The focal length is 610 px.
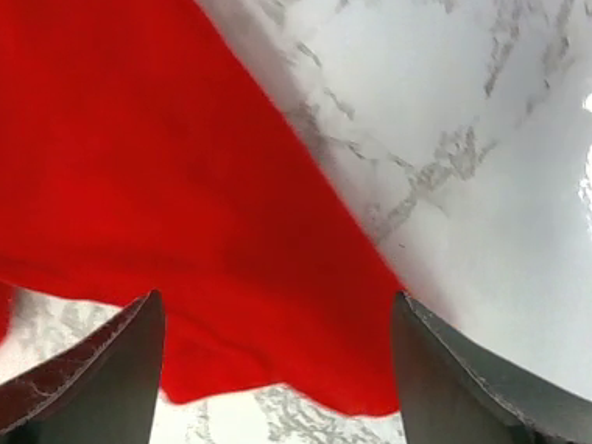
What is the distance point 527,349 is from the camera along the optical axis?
0.175 metres

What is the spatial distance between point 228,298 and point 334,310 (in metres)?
0.034

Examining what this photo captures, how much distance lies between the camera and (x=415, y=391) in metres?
0.123

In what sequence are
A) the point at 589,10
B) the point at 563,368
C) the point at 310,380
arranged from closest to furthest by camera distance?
the point at 589,10
the point at 563,368
the point at 310,380

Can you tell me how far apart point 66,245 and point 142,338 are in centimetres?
9.8

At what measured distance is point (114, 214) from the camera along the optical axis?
0.199 metres

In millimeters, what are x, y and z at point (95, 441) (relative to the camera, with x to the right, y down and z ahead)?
(-31, 34, 94)

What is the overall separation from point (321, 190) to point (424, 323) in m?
0.069

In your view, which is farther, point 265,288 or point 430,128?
point 265,288

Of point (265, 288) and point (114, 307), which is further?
point (114, 307)

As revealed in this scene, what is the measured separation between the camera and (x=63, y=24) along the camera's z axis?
0.186m

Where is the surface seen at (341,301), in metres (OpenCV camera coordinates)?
(0.014, 0.024, 0.185)

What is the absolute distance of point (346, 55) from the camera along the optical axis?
17.2 cm

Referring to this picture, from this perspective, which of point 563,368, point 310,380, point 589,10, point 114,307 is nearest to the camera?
point 589,10

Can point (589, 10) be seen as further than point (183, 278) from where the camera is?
No

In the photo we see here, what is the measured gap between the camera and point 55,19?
186 millimetres

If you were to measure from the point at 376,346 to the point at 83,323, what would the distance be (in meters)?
0.113

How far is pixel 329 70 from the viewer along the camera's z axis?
17.5 centimetres

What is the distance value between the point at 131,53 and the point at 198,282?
7.4cm

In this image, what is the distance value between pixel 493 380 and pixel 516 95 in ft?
0.308

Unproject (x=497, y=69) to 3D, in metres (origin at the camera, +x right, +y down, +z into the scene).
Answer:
(0.053, -0.040, 0.161)

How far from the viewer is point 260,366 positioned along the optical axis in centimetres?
20.1

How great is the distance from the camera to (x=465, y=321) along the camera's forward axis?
0.179 metres
